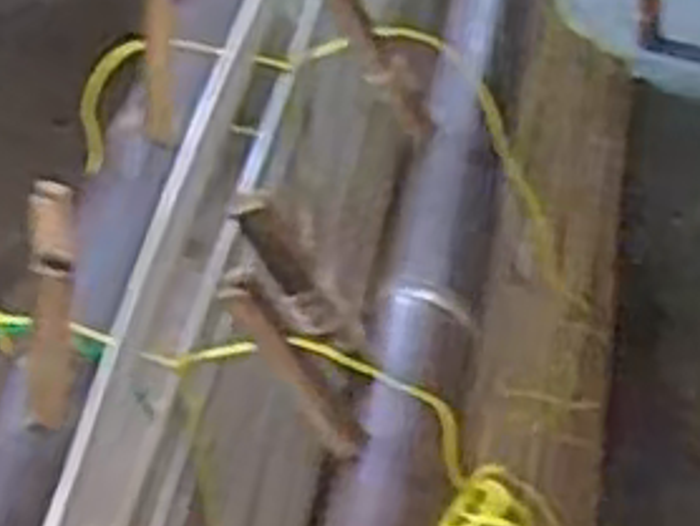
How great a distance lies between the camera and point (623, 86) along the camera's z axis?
190.6cm

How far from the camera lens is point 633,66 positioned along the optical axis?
1.955m

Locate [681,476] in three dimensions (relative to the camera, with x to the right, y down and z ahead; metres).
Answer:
(0.362, 0.235, 1.578)

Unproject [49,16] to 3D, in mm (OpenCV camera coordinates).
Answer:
(-475, -389, 2278)

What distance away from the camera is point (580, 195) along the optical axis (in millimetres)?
1784

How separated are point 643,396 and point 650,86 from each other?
479mm

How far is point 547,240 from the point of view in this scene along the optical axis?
5.632 feet

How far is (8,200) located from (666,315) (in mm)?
1005

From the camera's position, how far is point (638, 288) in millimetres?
1726

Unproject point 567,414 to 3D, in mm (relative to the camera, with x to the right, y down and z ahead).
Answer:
(243, 169, 1609)

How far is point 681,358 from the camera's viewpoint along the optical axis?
1.685m

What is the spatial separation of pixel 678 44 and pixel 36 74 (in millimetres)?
965

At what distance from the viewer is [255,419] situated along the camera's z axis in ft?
1.950

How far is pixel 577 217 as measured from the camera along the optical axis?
5.767ft

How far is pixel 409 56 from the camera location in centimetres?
61.2
